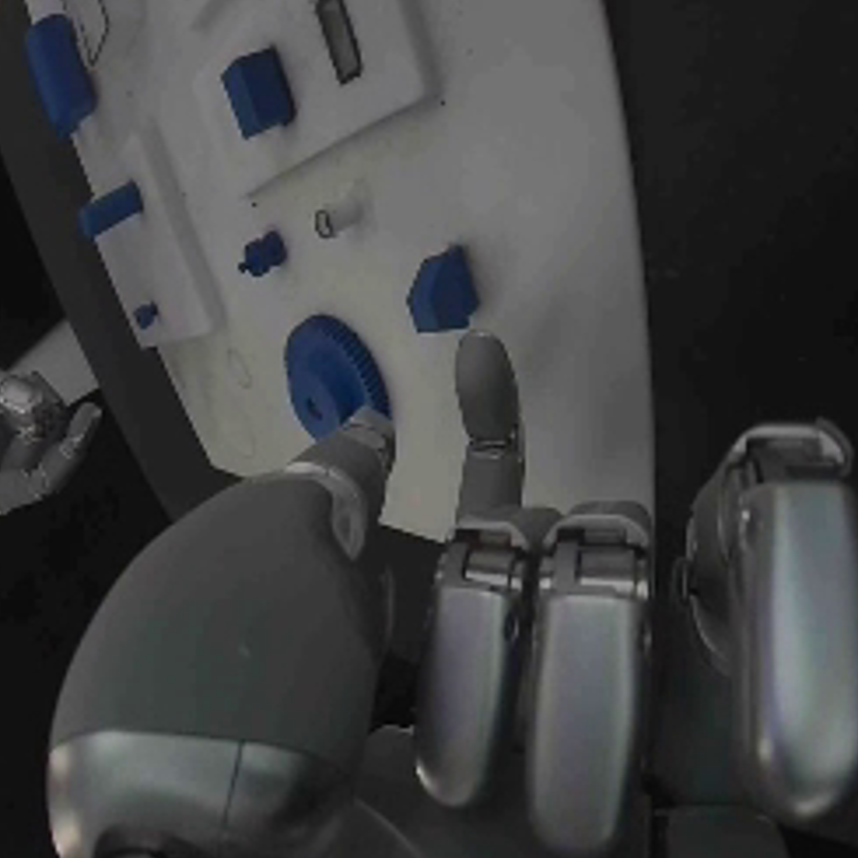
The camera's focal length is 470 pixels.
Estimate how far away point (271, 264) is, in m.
0.204
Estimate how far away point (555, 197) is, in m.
0.118
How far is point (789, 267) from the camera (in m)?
0.090
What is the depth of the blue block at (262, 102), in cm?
14.0
